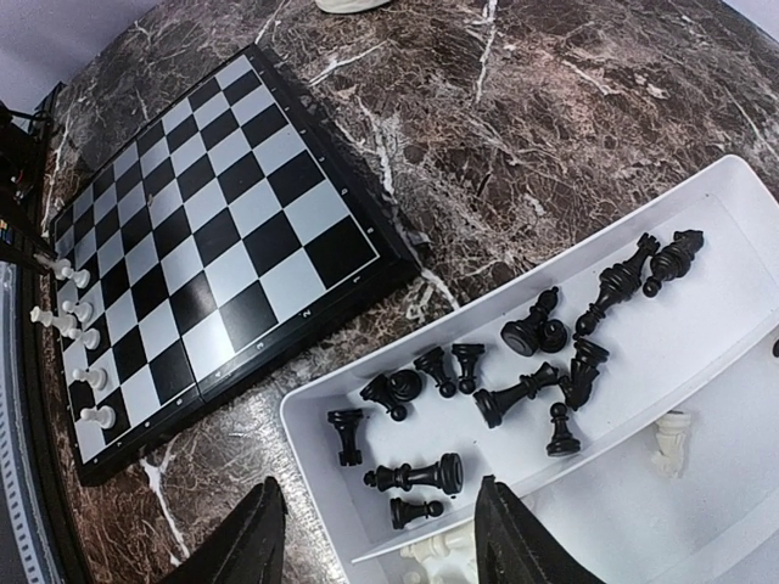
**Question:** Starting from the current fingertip position, how should the arm move in the gripper frame to reach the board at pixel (228,237)? Answer in a sentence.
**Answer:** To bring the fingertips to the board at pixel (228,237), the gripper must move 0.095 metres to the left, 0.011 metres up and 0.176 metres forward.

**Question:** how far is the white pawn at pixel (95,376) away from the gripper tips
Answer in a sentence.
**Answer:** Right now, the white pawn at pixel (95,376) is 0.245 metres from the gripper tips.

**Question:** What is the forward (approach-axis) distance from the jaw tips to the white compartmented tray at pixel (672,341)? Answer in a sentence.
**Answer:** The axial distance from the jaws to the white compartmented tray at pixel (672,341) is 0.080 metres.

**Question:** How far sideways must you move the gripper to be aligned with the white compartmented tray at pixel (672,341)? Answer in a sentence.
**Answer:** The left/right gap between the gripper fingers and the white compartmented tray at pixel (672,341) measures 0.143 metres to the right.

